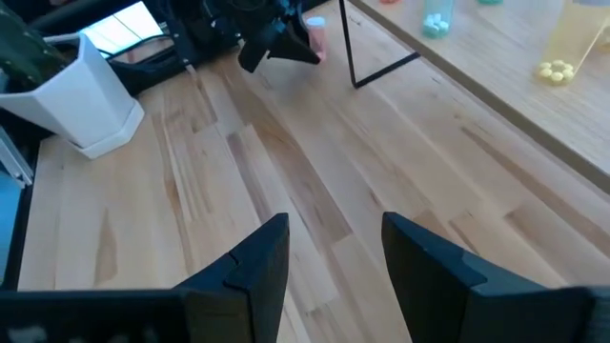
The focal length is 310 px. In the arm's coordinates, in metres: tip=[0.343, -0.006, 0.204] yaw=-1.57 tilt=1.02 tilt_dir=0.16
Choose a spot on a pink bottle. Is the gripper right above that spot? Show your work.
Pink bottle: at (315, 27)
Where the gripper would land: (381, 331)
Gap right in the image ≈ -0.042 m
Gap up in the image ≈ 0.417 m
Image right, in the arm's axes = (cos(yaw), sin(yaw)) = (cos(-1.57), sin(-1.57)) = (0.001, -1.000)
Image up, in the arm's axes = (-sin(yaw), cos(yaw)) = (1.000, 0.001)
Move = gap right × image right + gap up × image up = -0.042 × (0.001, -1.000) + 0.417 × (1.000, 0.001) = (0.417, 0.042) m
New position = tip + move = (0.343, -0.006) + (0.417, 0.042) = (0.760, 0.036) m
Length of the move = √(0.417² + 0.042²) = 0.419 m
Lined up (within 0.02 m)? 0.419 ≥ 0.02, so no
